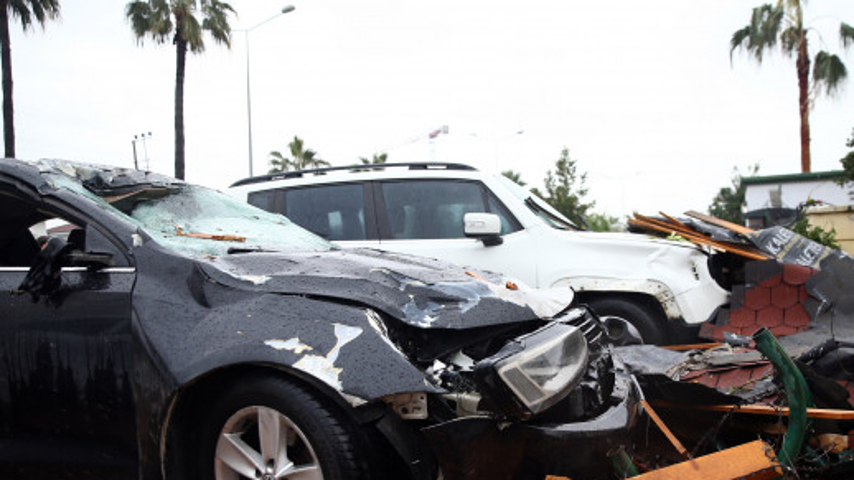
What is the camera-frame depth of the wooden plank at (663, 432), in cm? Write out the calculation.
Opposite edges: (641, 401), (689, 459)
Real size across the view: about 33.7 cm
Size in the image = sqrt((689 - 641)^2 + (459 - 401)^2) = 75 px
Focal length: about 710 px
Distance = focal length * real size / size in the image = 710 * 33.7 / 75 = 319.0 cm
